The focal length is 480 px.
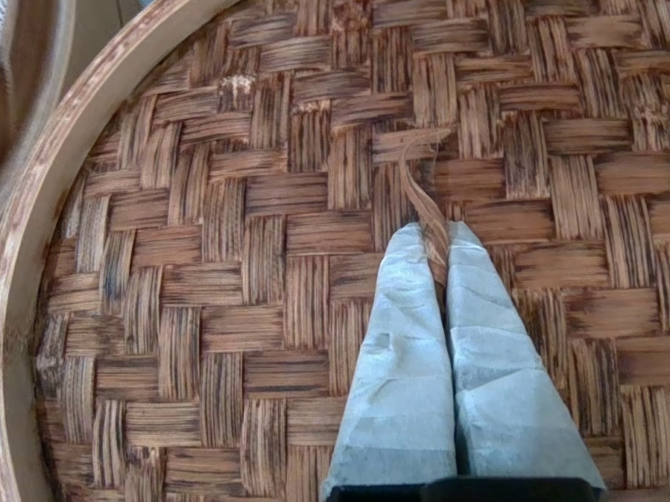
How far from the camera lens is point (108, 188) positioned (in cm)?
17.3

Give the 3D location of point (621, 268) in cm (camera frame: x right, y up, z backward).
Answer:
(8.1, -0.5, -12.8)

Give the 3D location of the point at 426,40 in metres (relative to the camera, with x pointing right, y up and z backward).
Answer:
(0.030, 0.069, -0.155)

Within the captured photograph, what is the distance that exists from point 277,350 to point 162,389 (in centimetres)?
3.8

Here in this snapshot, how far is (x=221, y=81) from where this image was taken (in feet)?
0.562

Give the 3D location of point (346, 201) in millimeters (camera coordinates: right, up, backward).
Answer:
(4, 15, -152)

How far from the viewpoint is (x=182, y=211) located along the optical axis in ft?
0.541

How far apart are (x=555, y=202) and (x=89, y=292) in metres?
0.151

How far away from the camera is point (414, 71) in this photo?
0.507 ft

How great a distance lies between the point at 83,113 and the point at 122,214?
3.7 centimetres

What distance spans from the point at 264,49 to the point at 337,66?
0.027m

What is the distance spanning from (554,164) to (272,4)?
11.1 centimetres

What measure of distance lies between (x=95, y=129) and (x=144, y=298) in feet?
0.208

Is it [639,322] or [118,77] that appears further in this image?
[118,77]

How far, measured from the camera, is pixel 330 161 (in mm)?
156

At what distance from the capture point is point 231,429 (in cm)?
14.8

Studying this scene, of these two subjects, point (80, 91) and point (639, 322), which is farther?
point (80, 91)

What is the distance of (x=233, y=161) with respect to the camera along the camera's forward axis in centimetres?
16.4

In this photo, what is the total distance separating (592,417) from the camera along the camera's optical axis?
124 mm

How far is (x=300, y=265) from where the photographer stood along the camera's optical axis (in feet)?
0.497
